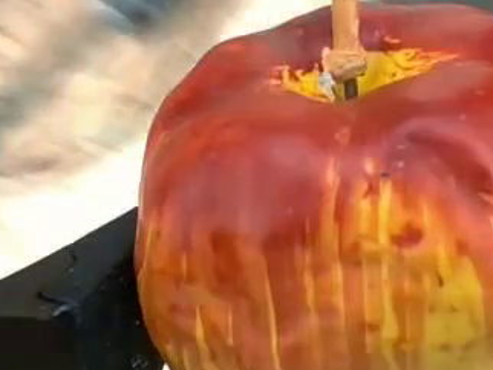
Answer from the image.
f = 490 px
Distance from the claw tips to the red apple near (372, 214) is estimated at 5.1 cm.
